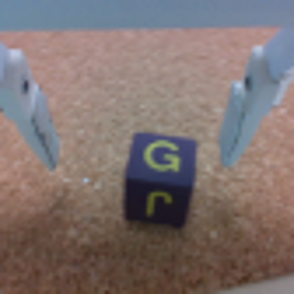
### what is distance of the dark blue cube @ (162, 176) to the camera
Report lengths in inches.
7.1 in

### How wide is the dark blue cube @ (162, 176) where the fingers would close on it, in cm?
3.2 cm

